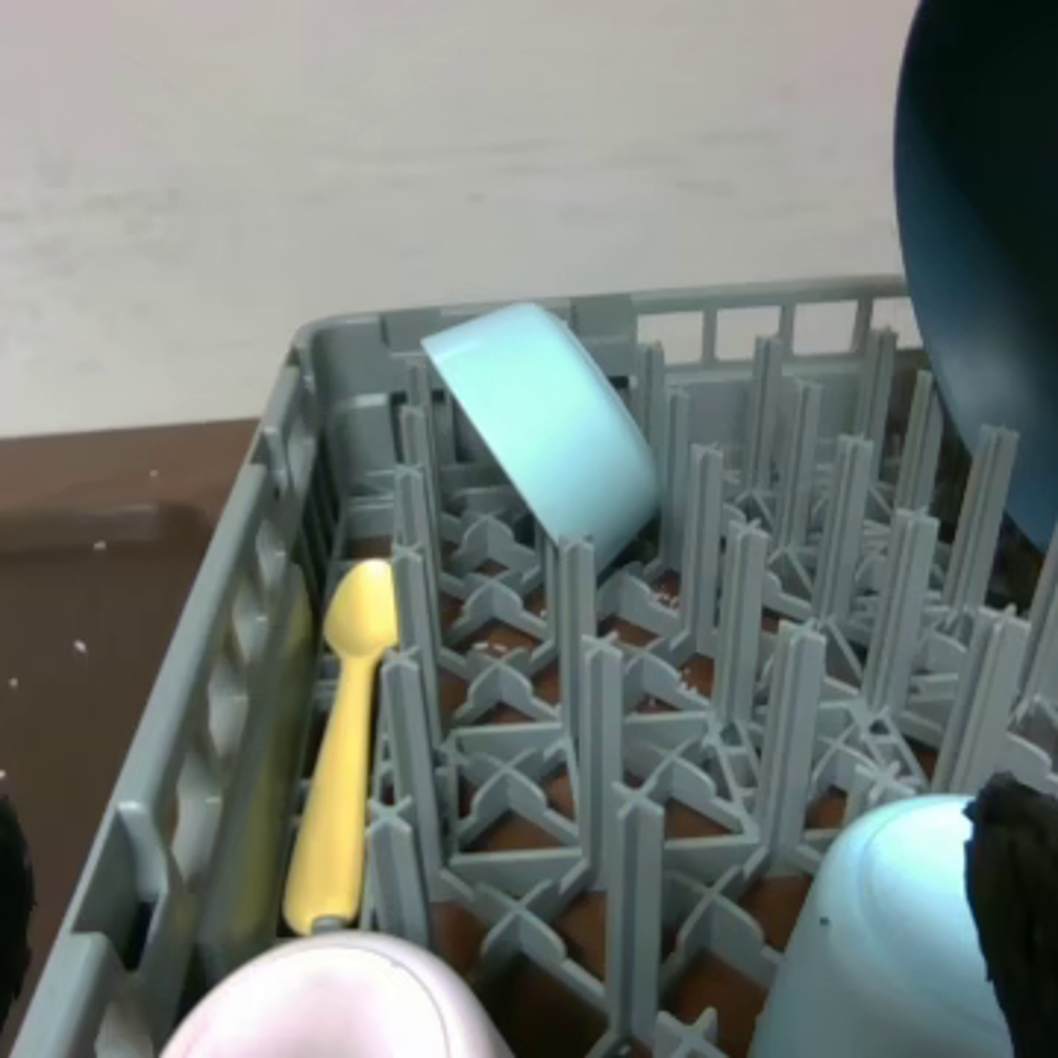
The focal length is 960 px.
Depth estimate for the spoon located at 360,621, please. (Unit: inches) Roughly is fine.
14 inches
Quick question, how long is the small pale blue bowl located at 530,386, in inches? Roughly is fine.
4 inches
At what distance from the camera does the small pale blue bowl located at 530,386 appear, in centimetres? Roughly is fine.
35 centimetres
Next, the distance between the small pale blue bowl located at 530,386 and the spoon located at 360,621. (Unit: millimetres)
110 millimetres
